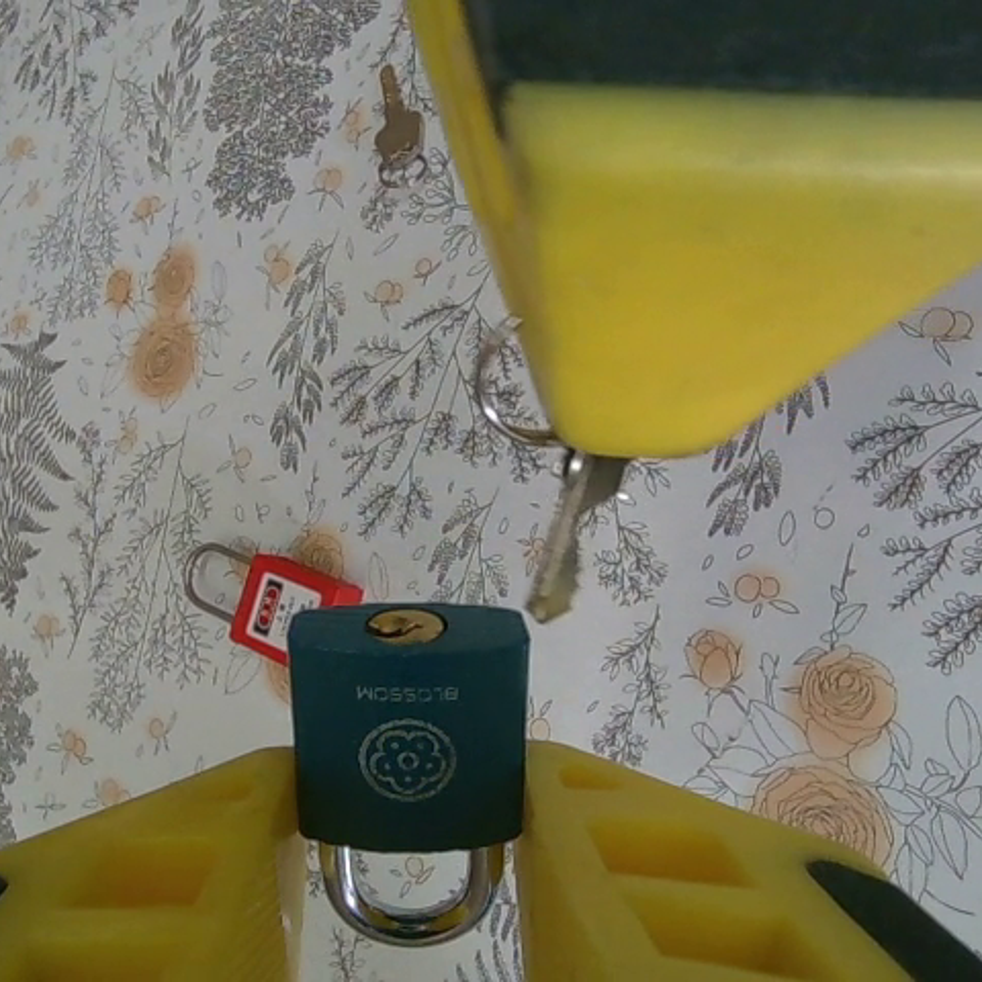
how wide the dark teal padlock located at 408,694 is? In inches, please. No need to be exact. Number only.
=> 1
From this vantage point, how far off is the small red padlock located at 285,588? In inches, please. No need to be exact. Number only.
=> 13
